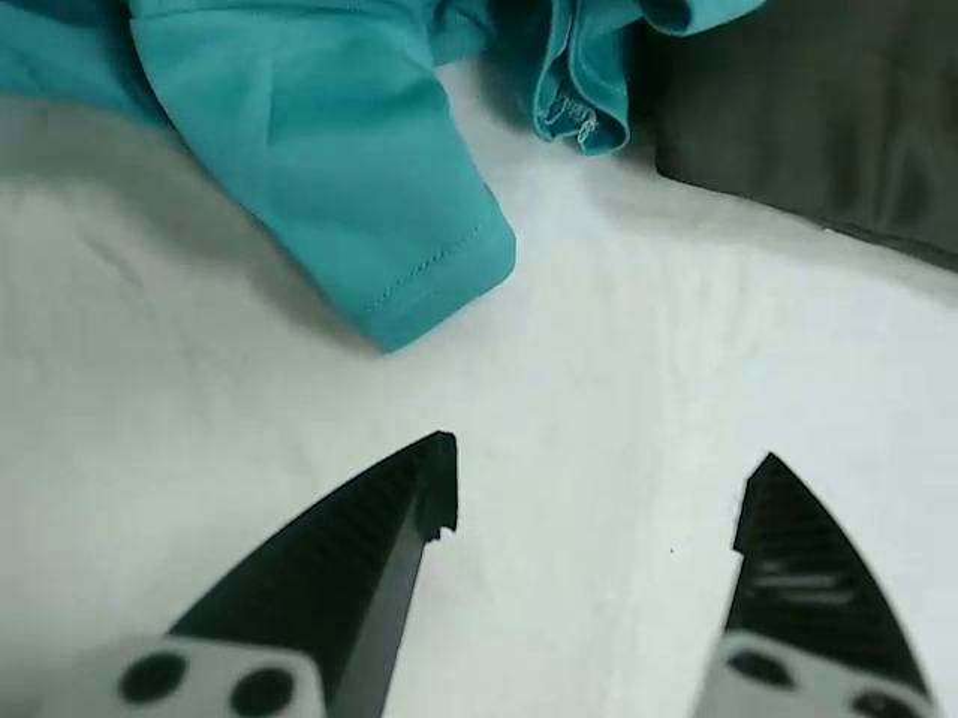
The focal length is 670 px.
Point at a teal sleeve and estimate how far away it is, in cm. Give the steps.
Pixel: (315, 111)
Edge pixels: (226, 190), (444, 99)
Span in the image = sqrt((444 - 226)**2 + (190 - 99)**2) = 236 px
True span ~ 5.9 cm
Depth = focal length * true span / span in the image = 670 * 5.9 / 236 = 16.8 cm
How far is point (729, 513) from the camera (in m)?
0.203
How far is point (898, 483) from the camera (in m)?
0.209
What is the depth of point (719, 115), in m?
0.177
